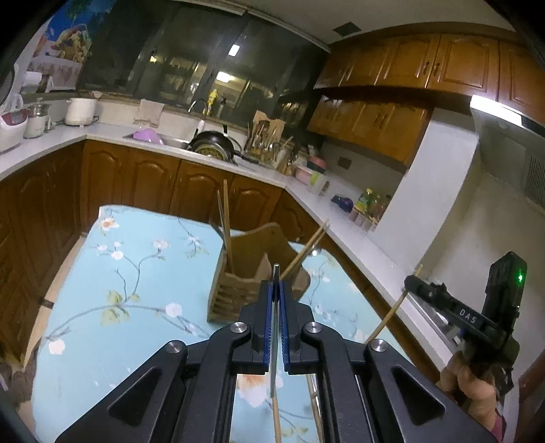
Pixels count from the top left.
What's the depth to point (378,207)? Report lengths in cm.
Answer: 129.5 centimeters.
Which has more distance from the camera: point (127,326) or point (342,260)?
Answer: Point (342,260).
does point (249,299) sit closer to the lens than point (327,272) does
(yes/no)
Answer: Yes.
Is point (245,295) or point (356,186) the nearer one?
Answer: Point (245,295).
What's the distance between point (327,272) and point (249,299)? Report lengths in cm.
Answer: 41.1 centimeters.
